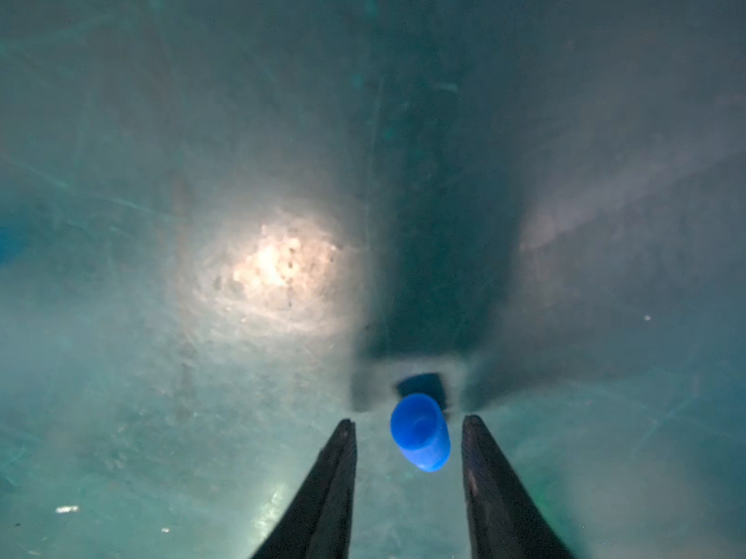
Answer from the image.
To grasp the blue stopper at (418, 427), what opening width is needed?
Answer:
1.4 cm
